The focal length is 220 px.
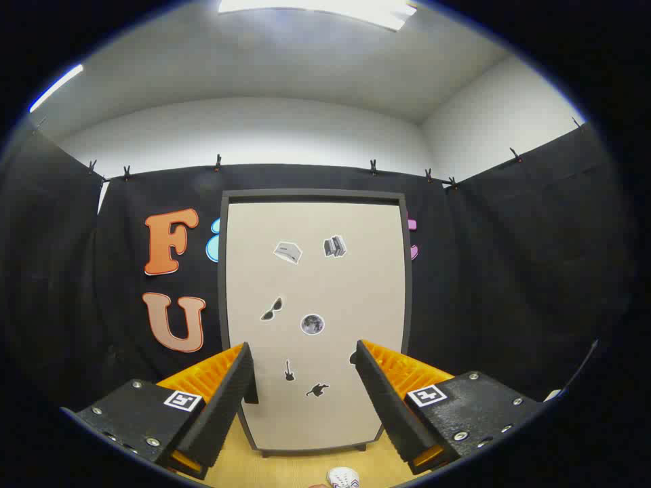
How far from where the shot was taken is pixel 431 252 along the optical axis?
1177 mm

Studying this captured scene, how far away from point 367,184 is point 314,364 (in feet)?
3.279

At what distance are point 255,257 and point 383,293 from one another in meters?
0.246

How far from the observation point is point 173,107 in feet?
4.216

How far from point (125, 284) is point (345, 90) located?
2332 millimetres

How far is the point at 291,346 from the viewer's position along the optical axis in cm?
34.9

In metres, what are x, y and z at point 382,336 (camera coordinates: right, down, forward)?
(0.112, 0.200, 0.381)

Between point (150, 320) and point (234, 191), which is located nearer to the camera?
point (234, 191)

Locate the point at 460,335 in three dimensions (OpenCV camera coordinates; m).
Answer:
(0.774, 0.571, 0.978)

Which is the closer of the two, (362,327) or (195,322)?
(362,327)

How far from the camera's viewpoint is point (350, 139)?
1.690 meters

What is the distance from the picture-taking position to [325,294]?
37.9 cm

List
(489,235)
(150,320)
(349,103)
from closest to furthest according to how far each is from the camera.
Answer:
1. (150,320)
2. (489,235)
3. (349,103)

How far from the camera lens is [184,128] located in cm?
128.7

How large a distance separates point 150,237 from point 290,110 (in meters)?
1.639

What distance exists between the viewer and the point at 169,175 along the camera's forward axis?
0.844 meters

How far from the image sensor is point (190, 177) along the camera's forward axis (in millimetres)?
866

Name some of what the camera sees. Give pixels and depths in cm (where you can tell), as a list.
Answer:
- tall shoe cabinet (317,285): 38.0 cm
- white shoe (344,477)
